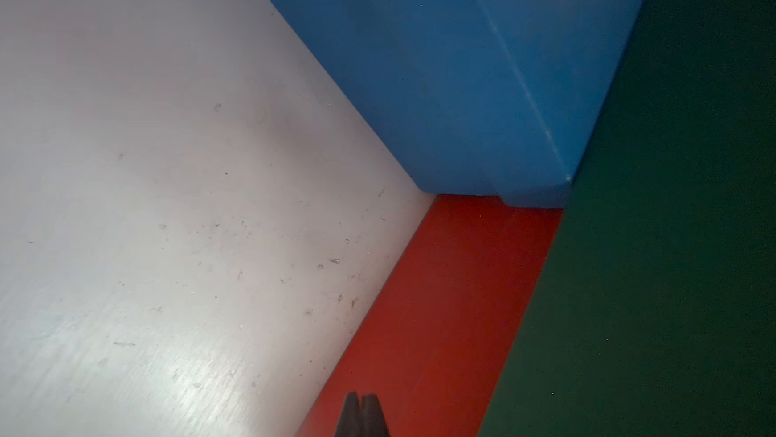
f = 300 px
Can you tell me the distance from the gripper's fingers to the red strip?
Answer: Something like 8.3 cm.
